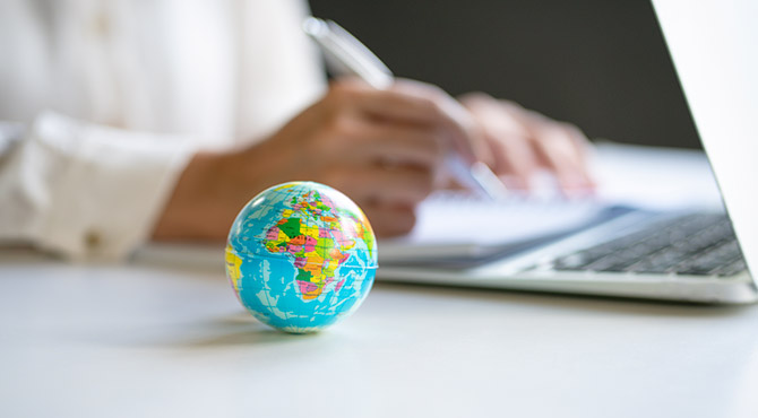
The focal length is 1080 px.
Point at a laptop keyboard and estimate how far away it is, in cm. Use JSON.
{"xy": [665, 250], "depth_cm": 48.5}
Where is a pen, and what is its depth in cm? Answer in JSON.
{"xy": [382, 78], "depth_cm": 62.5}
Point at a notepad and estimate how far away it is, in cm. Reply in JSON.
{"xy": [490, 228], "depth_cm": 56.4}
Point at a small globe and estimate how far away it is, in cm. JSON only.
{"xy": [301, 257], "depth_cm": 38.9}
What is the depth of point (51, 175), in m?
0.589
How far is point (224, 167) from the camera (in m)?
0.597
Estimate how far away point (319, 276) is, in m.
0.390
